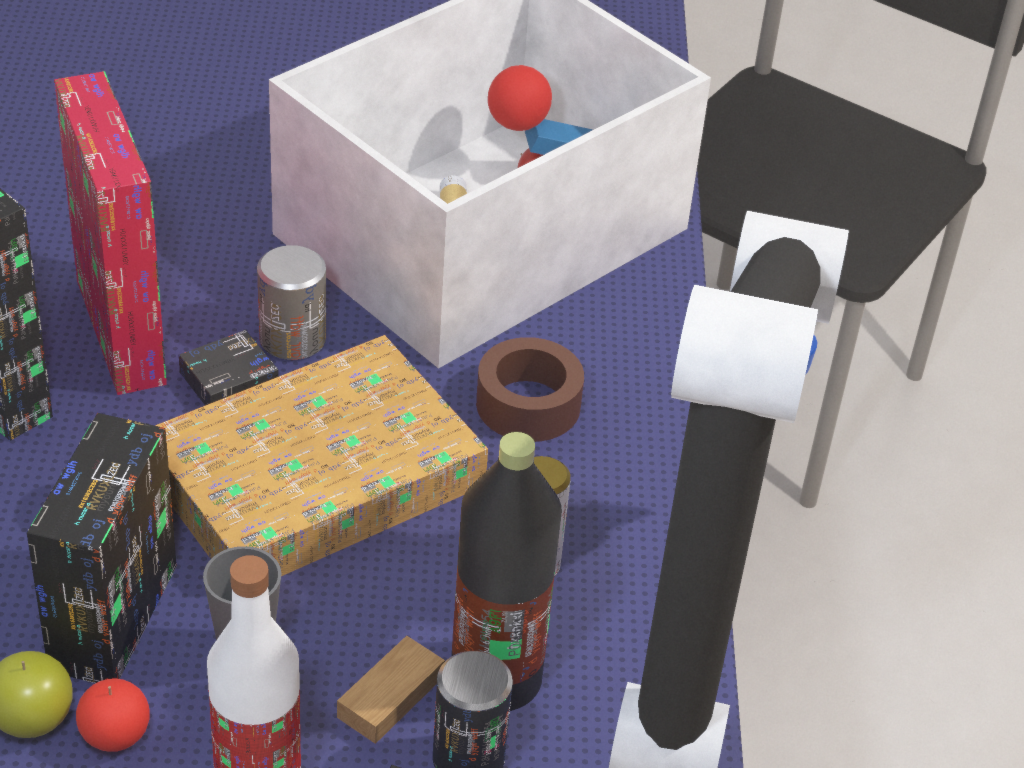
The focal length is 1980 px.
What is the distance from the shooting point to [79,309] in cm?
222.5

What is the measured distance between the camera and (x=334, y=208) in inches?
86.98

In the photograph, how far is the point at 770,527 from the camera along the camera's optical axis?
122.46 inches

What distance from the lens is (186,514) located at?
1982 mm

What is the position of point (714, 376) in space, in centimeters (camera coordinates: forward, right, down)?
(137.6, 14.1, -0.5)

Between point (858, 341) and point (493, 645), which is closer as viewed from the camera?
point (493, 645)

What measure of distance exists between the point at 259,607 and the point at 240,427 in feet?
1.556

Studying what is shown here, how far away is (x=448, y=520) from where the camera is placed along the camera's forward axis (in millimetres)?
2025

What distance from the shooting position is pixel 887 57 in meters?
4.109

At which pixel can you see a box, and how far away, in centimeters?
(319, 457), 200.2 centimeters

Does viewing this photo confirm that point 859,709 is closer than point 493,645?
No

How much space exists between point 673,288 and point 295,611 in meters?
0.652

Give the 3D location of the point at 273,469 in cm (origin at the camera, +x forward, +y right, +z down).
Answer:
(198.5, -24.0, 8.6)

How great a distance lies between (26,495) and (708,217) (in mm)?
1260

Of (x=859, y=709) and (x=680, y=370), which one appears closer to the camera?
(x=680, y=370)

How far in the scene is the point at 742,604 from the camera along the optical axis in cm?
299.0

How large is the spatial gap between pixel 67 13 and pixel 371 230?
736 mm

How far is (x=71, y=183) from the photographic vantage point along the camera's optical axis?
211.6cm
